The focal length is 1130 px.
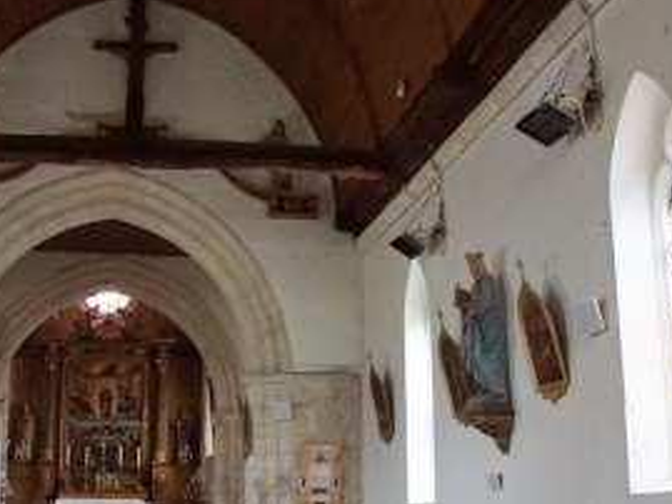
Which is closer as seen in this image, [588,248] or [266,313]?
[588,248]

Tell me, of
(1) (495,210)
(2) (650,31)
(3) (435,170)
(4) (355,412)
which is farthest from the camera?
(4) (355,412)

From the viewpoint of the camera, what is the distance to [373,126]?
38.3 feet

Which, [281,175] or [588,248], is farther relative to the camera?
[281,175]

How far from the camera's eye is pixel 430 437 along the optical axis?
11.3 m

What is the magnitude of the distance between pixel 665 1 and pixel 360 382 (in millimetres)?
7587

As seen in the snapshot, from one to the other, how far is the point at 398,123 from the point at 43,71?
486cm

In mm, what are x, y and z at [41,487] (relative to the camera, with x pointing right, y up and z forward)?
(-6403, -5142, 23995)

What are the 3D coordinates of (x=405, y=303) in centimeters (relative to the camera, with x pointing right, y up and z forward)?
(69, -51, 1139)

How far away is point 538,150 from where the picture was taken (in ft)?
26.6

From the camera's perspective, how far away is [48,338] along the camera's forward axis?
25042 millimetres

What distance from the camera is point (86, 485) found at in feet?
79.1

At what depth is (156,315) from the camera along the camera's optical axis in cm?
2582

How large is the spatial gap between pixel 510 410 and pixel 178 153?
4983mm

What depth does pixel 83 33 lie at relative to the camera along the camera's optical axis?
13.3m

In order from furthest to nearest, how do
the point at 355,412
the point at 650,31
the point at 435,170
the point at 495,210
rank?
the point at 355,412, the point at 435,170, the point at 495,210, the point at 650,31

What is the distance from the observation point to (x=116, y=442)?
24.6 m

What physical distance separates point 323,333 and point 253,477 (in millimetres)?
1872

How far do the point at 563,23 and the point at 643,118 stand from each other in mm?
1129

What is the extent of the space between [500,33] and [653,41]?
186cm

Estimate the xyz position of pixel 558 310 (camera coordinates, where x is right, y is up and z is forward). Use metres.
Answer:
(1.45, -0.39, 7.61)

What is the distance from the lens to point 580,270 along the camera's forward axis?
7324 millimetres

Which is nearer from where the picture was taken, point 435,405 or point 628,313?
point 628,313
